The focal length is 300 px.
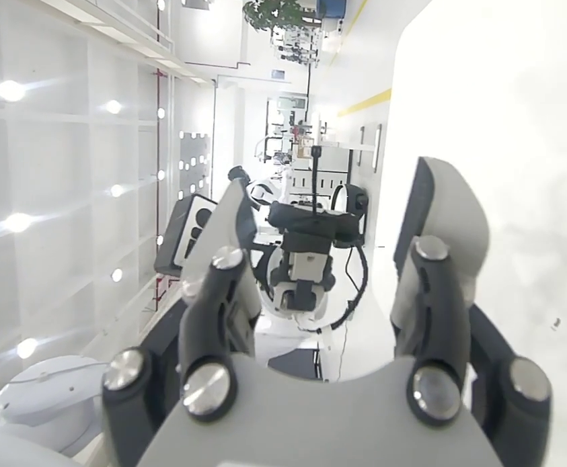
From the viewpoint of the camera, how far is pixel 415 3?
189.5 cm

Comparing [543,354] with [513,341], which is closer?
[543,354]

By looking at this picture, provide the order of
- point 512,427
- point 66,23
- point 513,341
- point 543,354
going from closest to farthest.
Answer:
point 512,427
point 543,354
point 513,341
point 66,23

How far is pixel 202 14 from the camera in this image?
20.582 ft

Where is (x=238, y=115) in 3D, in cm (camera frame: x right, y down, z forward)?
(-106.8, -288.8, 707.8)

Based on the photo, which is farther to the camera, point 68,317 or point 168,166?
point 168,166

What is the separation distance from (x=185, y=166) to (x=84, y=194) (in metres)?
2.418

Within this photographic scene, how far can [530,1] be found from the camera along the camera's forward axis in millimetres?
216

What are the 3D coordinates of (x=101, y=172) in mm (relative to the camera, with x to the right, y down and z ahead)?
(-3335, -1213, 5968)

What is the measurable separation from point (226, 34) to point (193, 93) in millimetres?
1612

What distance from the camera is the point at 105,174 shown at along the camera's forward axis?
609.5 cm

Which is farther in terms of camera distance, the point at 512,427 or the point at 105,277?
the point at 105,277

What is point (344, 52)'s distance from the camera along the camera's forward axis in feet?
13.908

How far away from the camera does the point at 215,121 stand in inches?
284.09

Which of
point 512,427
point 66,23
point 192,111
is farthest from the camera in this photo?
point 192,111

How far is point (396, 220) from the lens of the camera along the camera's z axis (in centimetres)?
56.0

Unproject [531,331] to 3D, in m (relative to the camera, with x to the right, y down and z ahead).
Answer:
(0.210, 0.082, 0.245)

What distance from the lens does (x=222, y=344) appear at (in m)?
0.078

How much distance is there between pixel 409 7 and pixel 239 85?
5.541m

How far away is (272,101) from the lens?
677.6 centimetres

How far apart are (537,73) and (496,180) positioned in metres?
0.106

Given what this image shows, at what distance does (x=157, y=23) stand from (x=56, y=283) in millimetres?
5545

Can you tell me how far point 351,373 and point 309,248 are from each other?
386.1 centimetres
